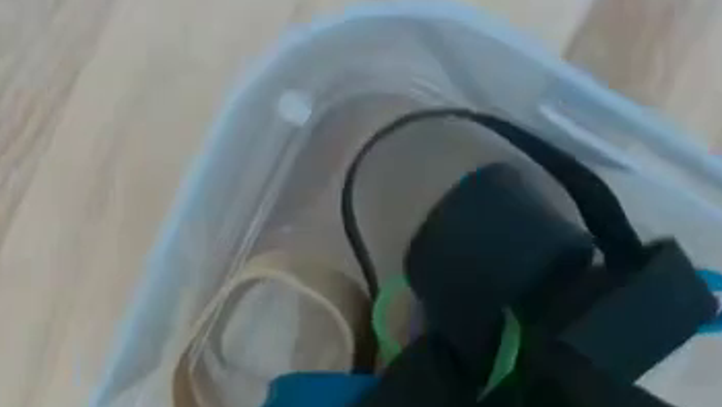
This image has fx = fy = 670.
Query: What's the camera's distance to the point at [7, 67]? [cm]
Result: 15.1
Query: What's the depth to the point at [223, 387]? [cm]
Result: 17.0
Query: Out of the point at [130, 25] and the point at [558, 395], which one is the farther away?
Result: point at [130, 25]
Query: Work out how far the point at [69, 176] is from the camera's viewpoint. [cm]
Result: 15.6
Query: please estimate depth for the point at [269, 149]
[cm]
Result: 15.7
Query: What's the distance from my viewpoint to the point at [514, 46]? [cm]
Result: 15.5
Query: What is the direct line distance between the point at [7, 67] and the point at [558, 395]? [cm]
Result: 13.3
